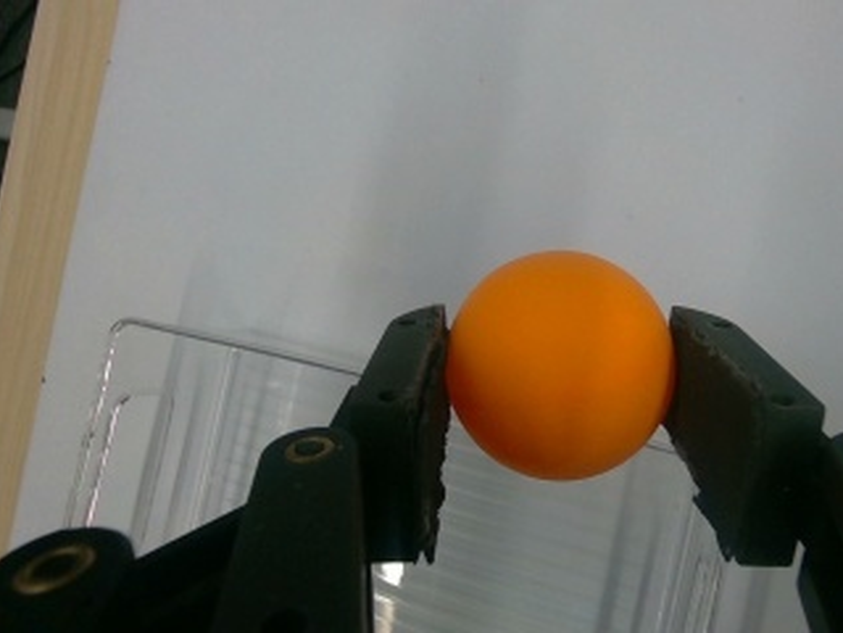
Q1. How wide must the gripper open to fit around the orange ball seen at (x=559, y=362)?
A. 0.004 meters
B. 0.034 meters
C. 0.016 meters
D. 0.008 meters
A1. B.

